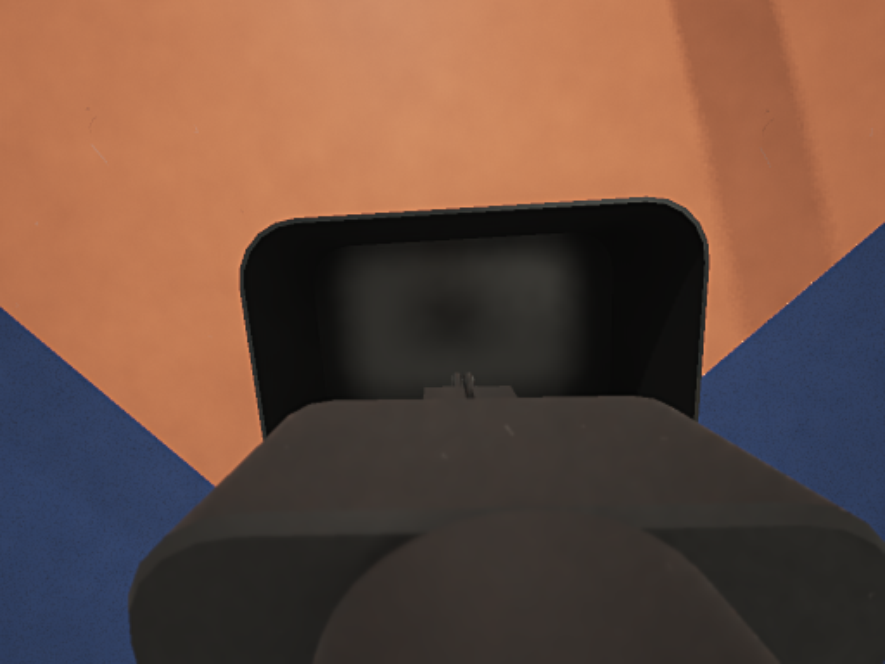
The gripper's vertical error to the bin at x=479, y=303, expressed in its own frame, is 2.6 cm up.
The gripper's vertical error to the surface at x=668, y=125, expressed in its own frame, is 15.2 cm up.
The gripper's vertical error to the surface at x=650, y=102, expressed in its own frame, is 16.7 cm up.
